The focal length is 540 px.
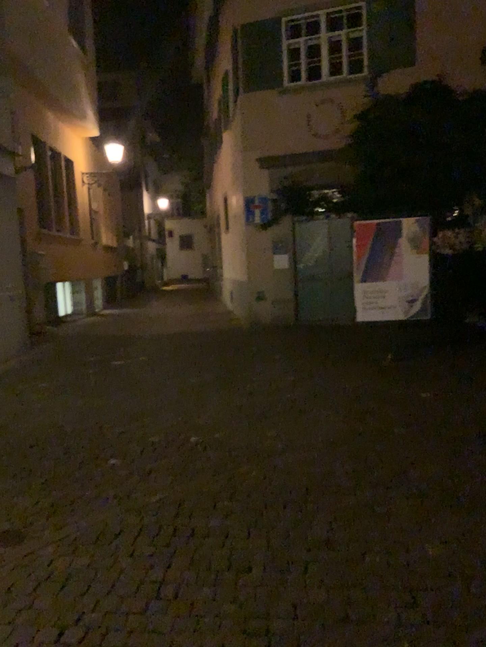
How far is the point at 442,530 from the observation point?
9.90ft

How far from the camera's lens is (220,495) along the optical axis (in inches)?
135

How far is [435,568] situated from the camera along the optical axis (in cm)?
266

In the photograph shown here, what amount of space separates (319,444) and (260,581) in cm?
189

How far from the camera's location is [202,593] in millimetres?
2443

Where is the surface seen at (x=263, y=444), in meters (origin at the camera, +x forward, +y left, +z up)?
(4.34, -0.17, -1.03)

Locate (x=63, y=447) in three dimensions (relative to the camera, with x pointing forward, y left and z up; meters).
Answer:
(4.24, 1.39, -1.02)

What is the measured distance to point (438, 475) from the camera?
3756 mm

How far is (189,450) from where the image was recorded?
4227 millimetres

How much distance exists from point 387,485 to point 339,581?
116 cm

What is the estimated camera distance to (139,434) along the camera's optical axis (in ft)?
14.9

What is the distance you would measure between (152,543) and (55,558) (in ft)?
1.57

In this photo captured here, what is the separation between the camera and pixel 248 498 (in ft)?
11.2

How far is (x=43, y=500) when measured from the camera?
3.37 m

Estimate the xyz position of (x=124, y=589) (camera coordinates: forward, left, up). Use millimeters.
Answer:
(2482, 538, -1246)
